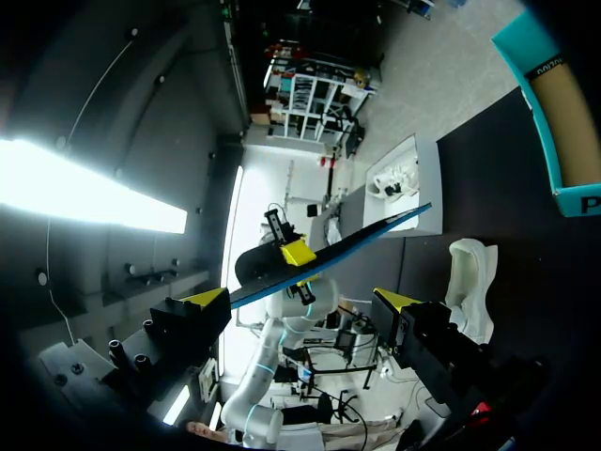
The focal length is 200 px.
**Question:** The surface at <178, 273> is how far from the camera?
a. 607 cm
b. 192 cm
c. 342 cm
d. 108 cm
**Answer:** c.

**Question:** Along the viewing direction, how far away is the surface at <371, 87>?
a. 271 cm
b. 166 cm
**Answer:** a.

**Question:** Estimate the true distance between the surface at <326, 185> and the surface at <178, 273>.
a. 267 cm
b. 414 cm
c. 994 cm
d. 641 cm
**Answer:** b.

**Question:** How far is the surface at <204, 164> from where the picture was taken?
a. 838 cm
b. 229 cm
c. 119 cm
d. 438 cm
**Answer:** d.

**Question:** How far do you reckon the surface at <223, 225> is from the surface at <279, 72>?
a. 370 cm
b. 1930 cm
c. 1113 cm
d. 642 cm
**Answer:** a.

**Question:** camera to the surface at <379, 162> distance pls
a. 72 cm
b. 17 cm
c. 35 cm
d. 146 cm
**Answer:** a.

